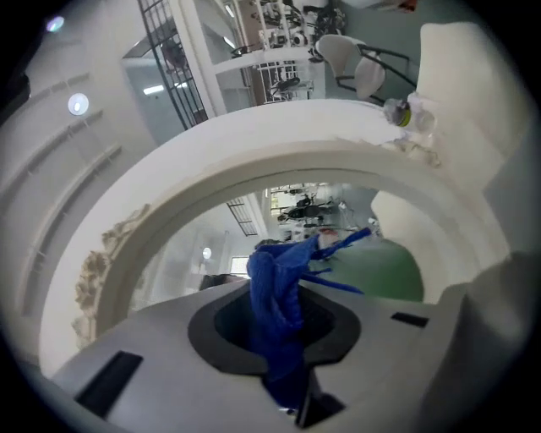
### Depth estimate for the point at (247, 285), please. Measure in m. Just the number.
0.089

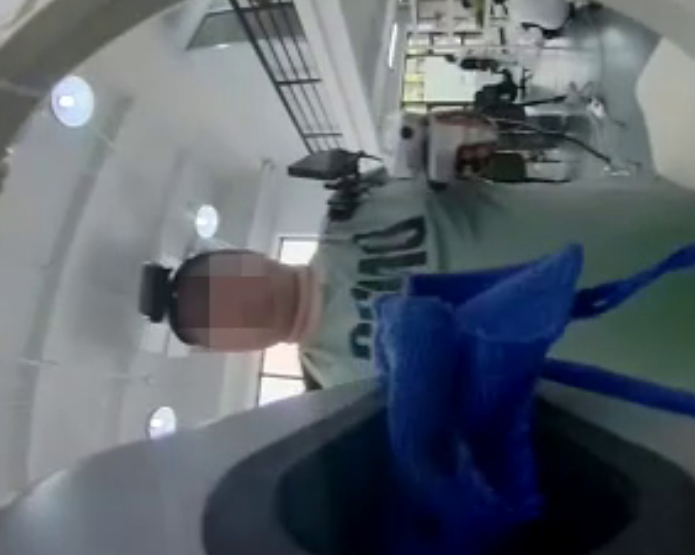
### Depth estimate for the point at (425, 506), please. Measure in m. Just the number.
0.092

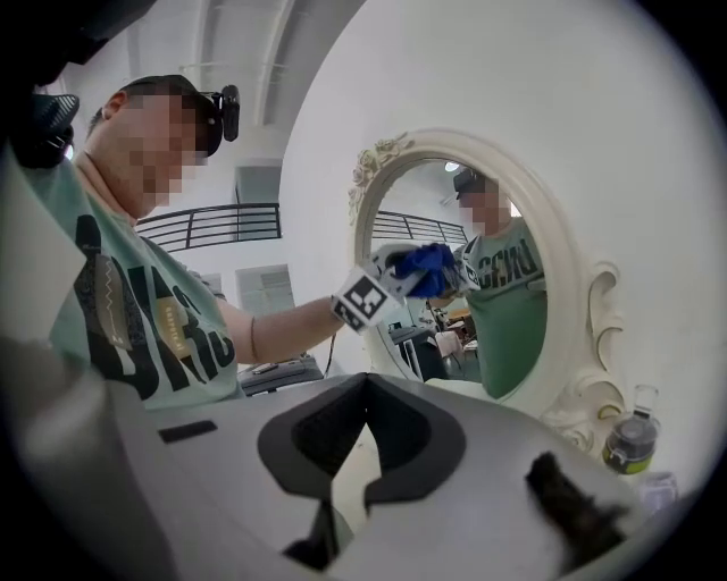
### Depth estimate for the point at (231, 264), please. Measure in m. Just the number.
1.906

